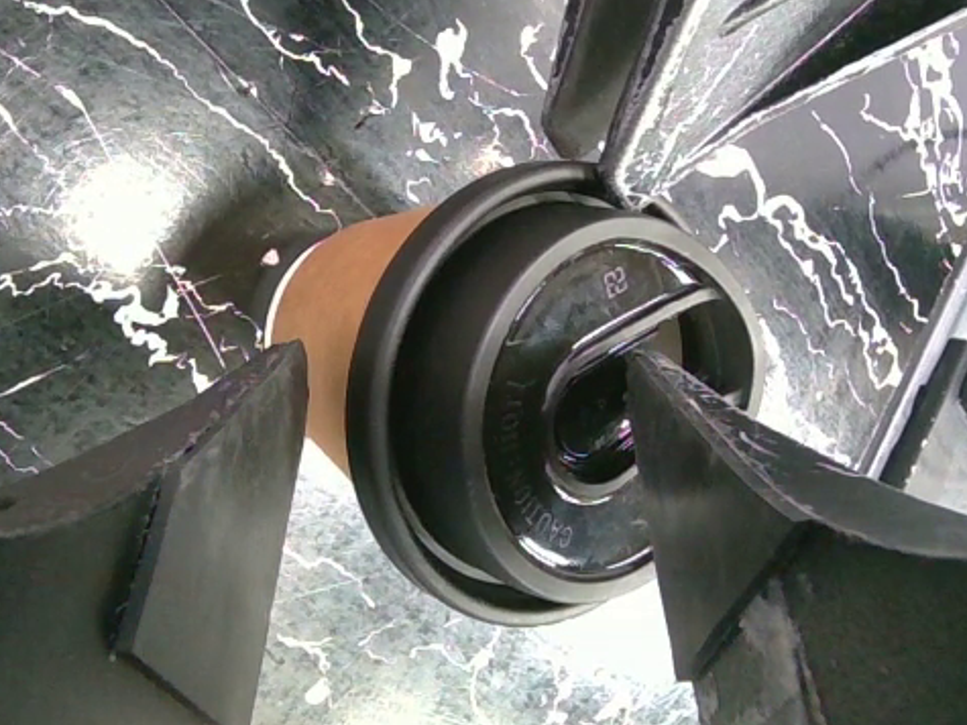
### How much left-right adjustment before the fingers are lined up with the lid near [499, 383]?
0.5 centimetres to the right.

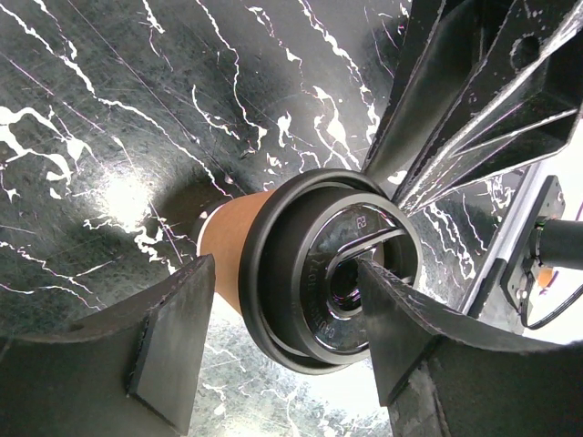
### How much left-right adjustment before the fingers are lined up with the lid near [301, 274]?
0.5 centimetres to the right.

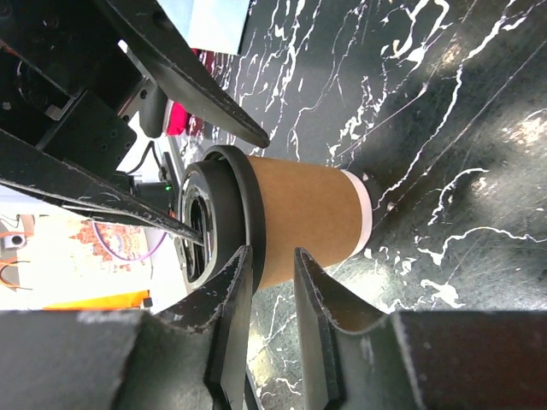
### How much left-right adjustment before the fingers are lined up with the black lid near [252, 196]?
0.9 centimetres to the left.

